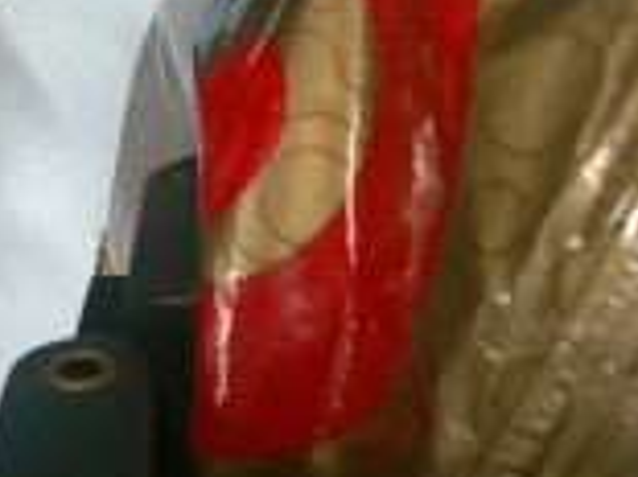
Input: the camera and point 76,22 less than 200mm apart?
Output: no
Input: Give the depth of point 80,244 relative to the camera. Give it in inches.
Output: 10.4in
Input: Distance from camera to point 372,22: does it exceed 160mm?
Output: no
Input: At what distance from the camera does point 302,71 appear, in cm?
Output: 7.2cm
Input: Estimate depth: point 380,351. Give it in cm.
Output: 7.0cm
